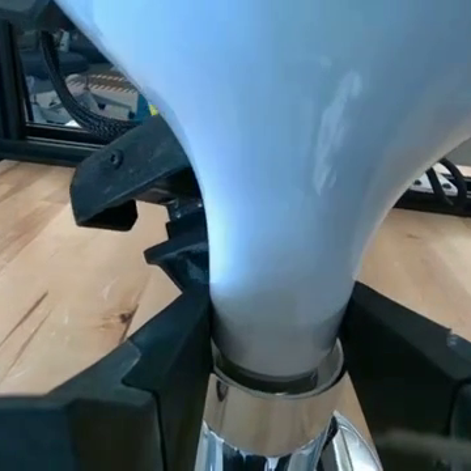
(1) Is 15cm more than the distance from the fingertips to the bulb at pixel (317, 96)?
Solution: Yes.
